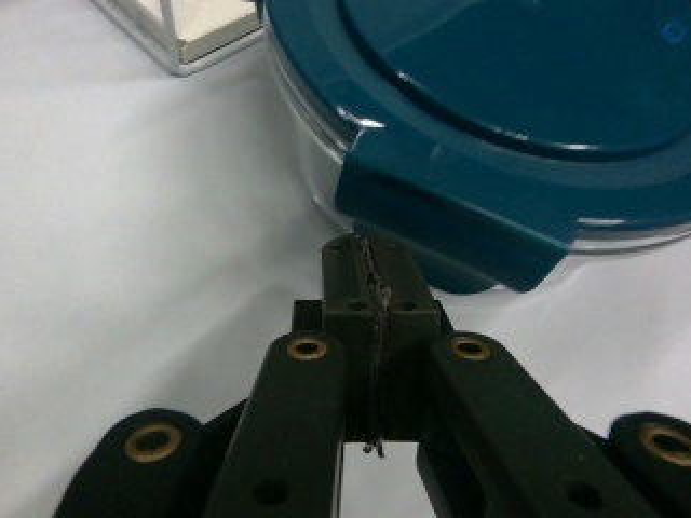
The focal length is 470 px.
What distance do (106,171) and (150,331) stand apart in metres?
0.064

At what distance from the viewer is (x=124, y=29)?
196 mm

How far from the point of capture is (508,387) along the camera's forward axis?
0.217ft

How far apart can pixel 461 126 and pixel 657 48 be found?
0.082 metres

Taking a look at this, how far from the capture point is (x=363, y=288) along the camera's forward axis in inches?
3.32

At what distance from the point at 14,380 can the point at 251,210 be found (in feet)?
0.290

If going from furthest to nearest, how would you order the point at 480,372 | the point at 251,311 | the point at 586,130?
1. the point at 251,311
2. the point at 586,130
3. the point at 480,372

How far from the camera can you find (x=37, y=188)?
0.154 m

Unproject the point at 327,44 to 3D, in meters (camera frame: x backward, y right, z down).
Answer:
(-0.103, -0.004, -0.048)

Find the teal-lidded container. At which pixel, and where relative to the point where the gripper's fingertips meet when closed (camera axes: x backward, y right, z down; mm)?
[551,119], offset (-5, 47, -41)

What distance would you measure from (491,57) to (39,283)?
0.480ft

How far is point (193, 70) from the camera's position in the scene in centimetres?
18.9

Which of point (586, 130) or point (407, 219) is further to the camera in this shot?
point (586, 130)

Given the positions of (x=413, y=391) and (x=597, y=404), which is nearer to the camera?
(x=413, y=391)

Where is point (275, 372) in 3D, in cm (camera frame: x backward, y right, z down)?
(-6.7, -1.0, 1.6)

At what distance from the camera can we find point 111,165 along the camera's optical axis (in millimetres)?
164

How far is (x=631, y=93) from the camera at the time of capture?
4.98 inches

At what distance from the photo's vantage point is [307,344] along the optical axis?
7.5cm
